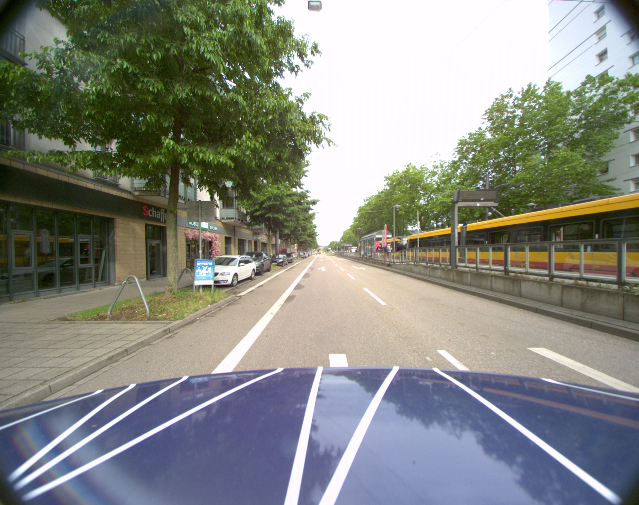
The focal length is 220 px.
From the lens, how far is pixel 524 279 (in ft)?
19.4

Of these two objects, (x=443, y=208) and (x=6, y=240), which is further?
(x=443, y=208)

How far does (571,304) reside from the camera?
471cm

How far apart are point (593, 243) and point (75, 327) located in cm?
1719

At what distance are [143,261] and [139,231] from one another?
149 cm

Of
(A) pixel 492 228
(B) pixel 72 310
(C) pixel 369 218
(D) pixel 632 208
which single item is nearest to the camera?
(B) pixel 72 310

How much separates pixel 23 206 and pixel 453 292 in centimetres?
1411

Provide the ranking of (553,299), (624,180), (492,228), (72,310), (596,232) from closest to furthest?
(553,299)
(72,310)
(596,232)
(492,228)
(624,180)

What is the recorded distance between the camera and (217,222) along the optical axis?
1933 cm

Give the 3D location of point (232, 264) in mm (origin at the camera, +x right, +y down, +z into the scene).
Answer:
(-5175, 538, 13140)

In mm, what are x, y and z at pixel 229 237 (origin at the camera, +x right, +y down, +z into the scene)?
(-8873, -1756, 21920)

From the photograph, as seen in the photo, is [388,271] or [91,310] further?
[388,271]

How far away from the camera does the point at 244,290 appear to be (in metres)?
10.4

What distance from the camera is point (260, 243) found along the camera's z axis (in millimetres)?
32470

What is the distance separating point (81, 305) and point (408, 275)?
13.7 meters

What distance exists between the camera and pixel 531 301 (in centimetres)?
563

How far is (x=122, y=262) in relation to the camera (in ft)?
33.2

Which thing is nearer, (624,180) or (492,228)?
(492,228)

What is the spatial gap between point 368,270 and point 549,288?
13287mm

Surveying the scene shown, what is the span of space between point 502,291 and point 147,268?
15.6m

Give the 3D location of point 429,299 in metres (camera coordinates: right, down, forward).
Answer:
(3.52, 1.46, 7.26)

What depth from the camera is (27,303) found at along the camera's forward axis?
688 centimetres

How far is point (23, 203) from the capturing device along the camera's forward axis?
676 centimetres
